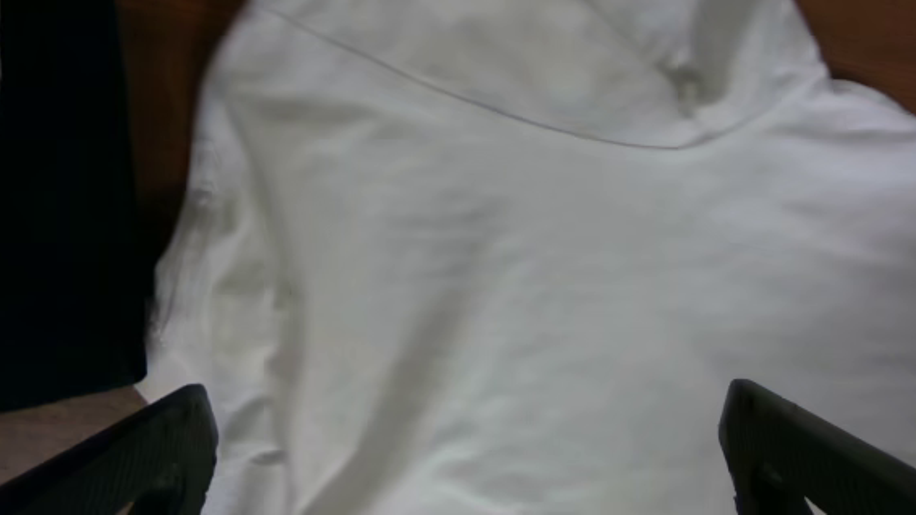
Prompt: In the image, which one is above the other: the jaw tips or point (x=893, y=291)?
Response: Point (x=893, y=291).

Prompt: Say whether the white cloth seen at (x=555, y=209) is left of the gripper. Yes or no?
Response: No

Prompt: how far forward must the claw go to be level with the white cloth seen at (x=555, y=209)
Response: Approx. 5.0 inches.

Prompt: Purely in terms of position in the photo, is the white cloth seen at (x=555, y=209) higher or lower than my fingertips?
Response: Higher.

